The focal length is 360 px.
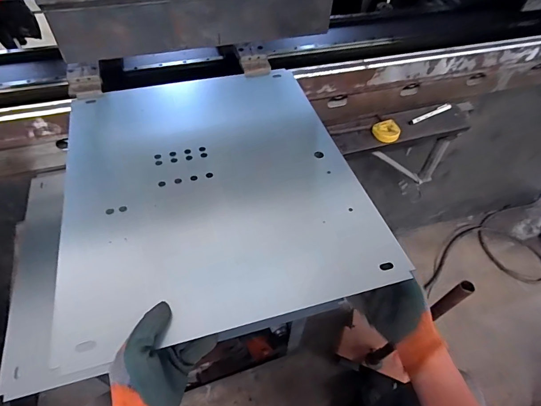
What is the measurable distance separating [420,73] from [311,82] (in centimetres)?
29.3

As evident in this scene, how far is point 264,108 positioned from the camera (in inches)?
27.61

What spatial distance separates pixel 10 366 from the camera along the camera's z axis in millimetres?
526

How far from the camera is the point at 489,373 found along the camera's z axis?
4.378 ft

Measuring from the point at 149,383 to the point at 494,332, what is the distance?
1.490 meters

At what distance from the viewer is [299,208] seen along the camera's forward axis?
553mm

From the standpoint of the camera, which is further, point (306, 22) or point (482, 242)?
point (482, 242)

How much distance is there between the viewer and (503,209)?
5.666ft

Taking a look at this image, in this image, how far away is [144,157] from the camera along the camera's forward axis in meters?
0.597

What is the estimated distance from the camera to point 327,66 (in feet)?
2.681

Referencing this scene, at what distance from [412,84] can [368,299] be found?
60.2 centimetres

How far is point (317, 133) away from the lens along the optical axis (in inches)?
25.93

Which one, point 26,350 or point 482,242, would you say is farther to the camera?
point 482,242

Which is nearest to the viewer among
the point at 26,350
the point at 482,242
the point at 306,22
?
the point at 26,350

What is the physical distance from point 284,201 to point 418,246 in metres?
1.178

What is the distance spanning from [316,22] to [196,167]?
39.2cm

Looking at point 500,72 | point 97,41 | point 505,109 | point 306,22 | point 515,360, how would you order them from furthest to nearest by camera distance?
point 515,360, point 505,109, point 500,72, point 306,22, point 97,41

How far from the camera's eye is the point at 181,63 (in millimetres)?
929

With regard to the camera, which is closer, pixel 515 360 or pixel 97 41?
pixel 97 41

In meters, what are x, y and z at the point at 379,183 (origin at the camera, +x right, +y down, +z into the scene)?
(0.375, -0.066, 1.218)

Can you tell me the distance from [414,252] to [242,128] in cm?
115.0

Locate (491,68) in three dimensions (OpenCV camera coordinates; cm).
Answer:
(59.2, -35.9, 95.1)

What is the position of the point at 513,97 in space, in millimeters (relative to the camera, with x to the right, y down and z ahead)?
(769, -333, 1127)
